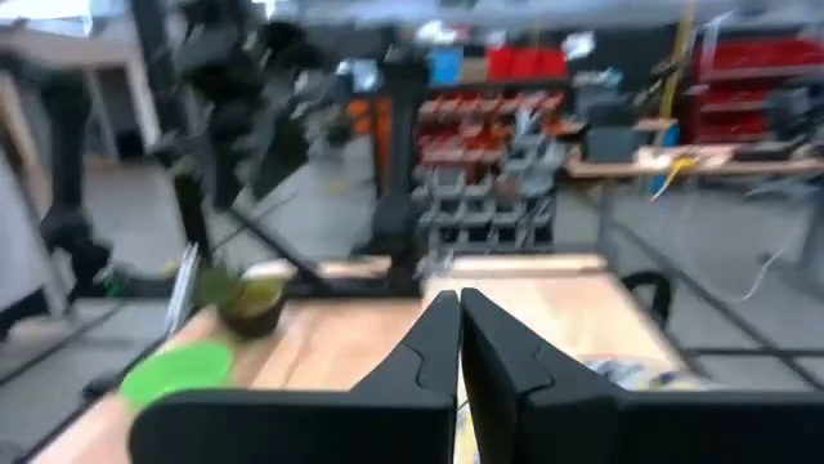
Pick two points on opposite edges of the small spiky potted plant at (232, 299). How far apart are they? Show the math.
Real size ≈ 12.1 cm
Opposite edges: (196, 288), (280, 314)
Size in pixels = sqrt((280 - 196)^2 + (314 - 288)^2) = 88 px
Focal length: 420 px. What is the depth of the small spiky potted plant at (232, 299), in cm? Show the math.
Distance = focal length * real size / size in pixels = 420 * 12.1 / 88 = 57.8 cm
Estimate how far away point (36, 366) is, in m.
1.72
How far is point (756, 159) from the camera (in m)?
2.31
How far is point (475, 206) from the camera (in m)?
2.48
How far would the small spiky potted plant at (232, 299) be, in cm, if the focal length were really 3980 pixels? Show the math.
Distance = focal length * real size / size in pixels = 3980 * 12.1 / 88 = 547.2 cm
